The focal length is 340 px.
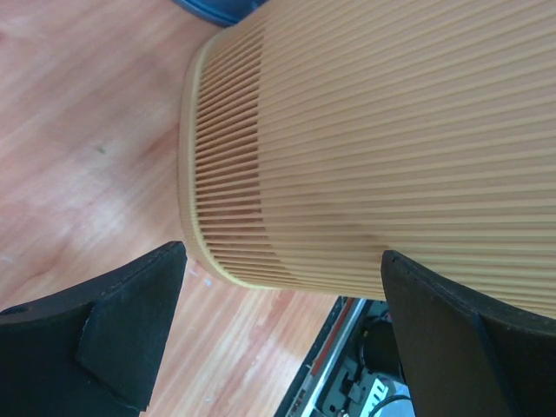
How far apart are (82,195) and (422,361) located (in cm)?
23.4

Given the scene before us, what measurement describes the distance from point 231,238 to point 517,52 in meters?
0.182

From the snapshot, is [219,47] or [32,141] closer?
[32,141]

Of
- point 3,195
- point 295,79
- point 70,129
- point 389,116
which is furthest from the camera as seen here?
point 70,129

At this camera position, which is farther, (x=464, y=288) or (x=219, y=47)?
(x=219, y=47)

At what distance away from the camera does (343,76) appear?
159mm

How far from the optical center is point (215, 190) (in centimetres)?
23.6

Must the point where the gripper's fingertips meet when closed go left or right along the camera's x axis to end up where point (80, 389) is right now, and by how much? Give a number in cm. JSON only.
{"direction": "left", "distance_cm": 4.5}

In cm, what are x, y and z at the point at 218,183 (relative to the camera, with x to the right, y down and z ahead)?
(-4.4, -1.9, 23.2)

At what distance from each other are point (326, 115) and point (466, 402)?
128 mm

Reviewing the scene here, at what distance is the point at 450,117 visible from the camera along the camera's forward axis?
0.423 ft

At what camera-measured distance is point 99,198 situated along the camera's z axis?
0.243m

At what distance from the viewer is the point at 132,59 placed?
26.0cm

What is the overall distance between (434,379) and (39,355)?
0.314 ft

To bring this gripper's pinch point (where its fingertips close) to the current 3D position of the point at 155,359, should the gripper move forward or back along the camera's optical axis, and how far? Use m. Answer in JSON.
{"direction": "back", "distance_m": 0.031}

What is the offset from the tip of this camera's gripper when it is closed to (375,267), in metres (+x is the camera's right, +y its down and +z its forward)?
(0.044, 0.008, 0.010)

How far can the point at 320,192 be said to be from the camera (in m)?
0.170

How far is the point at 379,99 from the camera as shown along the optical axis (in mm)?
147

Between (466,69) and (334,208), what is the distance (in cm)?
7.9

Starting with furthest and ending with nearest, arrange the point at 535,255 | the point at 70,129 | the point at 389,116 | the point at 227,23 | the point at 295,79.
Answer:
the point at 227,23 > the point at 70,129 > the point at 295,79 > the point at 389,116 > the point at 535,255

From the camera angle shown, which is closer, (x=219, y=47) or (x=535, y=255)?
(x=535, y=255)

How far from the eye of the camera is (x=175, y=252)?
13.6 cm

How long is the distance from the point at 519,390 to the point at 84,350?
90mm

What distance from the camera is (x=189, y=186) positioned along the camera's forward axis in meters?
0.258

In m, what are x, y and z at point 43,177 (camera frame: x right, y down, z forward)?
(-0.159, -0.023, 0.222)

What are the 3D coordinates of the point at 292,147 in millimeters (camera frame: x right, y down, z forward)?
(5, -34, 180)

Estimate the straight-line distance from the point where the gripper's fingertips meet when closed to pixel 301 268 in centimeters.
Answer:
5.1
